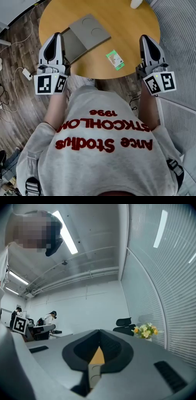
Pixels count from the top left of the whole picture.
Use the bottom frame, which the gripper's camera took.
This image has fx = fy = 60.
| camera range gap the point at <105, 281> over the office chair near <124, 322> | 1.3 metres. |
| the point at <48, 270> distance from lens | 1.7 metres. |
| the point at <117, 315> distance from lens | 1.7 metres. |
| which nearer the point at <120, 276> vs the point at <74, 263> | The point at <120, 276>. |
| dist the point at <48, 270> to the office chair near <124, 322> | 3.0 metres. |
